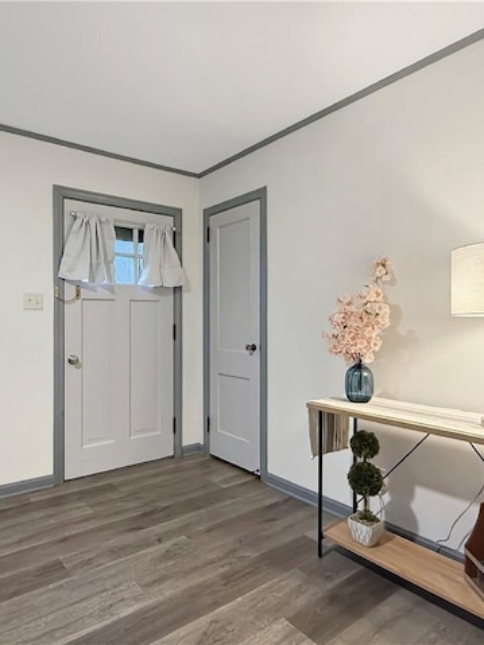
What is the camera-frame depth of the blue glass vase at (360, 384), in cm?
205.7
